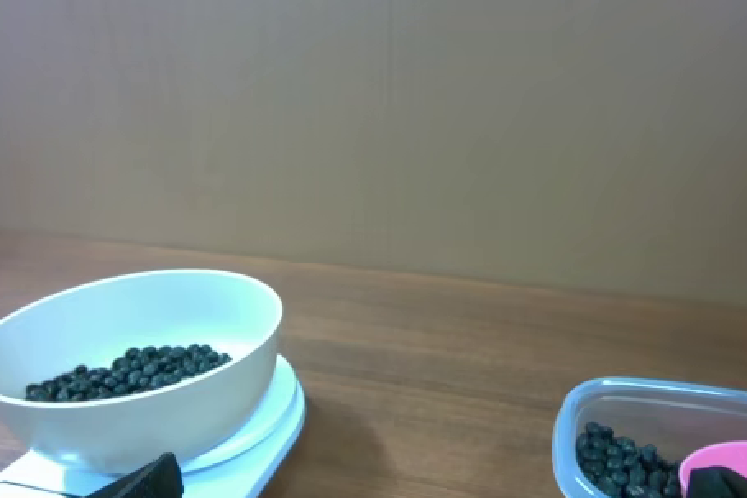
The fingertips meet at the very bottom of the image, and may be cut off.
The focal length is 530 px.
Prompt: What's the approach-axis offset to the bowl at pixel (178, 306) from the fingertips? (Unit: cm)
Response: Approx. 28.2 centimeters.

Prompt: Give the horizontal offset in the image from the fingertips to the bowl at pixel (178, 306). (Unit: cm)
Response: 19.8 centimeters left.

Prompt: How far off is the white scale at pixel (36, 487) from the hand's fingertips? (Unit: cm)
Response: Approx. 32.4 centimeters.

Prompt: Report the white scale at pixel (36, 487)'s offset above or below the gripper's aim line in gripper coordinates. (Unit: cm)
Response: 15.7 centimeters down.

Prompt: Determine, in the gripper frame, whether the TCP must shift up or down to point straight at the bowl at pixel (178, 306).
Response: Down.

